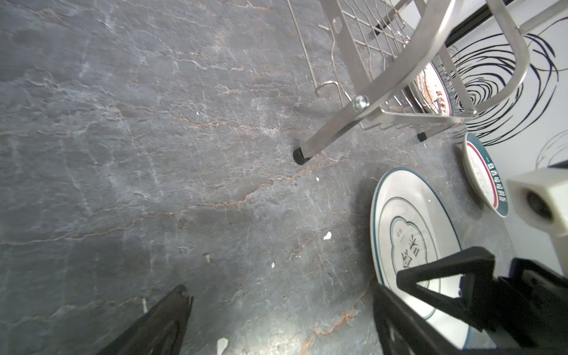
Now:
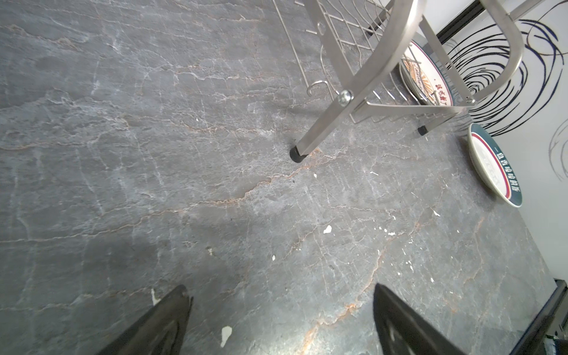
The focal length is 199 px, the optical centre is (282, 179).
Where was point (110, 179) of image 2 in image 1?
[99, 175]
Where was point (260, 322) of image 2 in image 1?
[257, 333]
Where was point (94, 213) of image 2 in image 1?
[80, 213]
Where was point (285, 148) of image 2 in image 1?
[288, 148]
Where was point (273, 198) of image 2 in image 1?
[274, 202]
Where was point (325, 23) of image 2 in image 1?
[342, 22]
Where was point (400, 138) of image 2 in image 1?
[401, 144]
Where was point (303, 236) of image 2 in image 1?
[303, 242]
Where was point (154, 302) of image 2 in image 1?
[146, 313]
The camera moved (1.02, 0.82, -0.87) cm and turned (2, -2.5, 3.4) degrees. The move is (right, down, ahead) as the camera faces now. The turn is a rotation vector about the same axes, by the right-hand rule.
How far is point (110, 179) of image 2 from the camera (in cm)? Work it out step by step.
Match in image 1: (99, 175)
Lens distortion: small
With the camera's turn undone = (99, 175) rotated by (-2, 2.5, -3.4) degrees = (115, 192)
Disparity in y = 192 − 179 = 13 px
Pixels from centre = 192 − 179 = 13 px
Depth = (focal length × move down − pixels from centre × move ahead) ÷ disparity = (199 × 0.82 − 13 × (-0.87)) ÷ 13 = (163.18 − (-11.31)) ÷ 13 = 174.49 ÷ 13 = 13.4 cm
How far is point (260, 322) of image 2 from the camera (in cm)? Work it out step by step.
Match in image 1: (257, 333)
Lens distortion: small, but non-square pixels can throw off triangulation
Estimated depth ≈ 14.2 cm
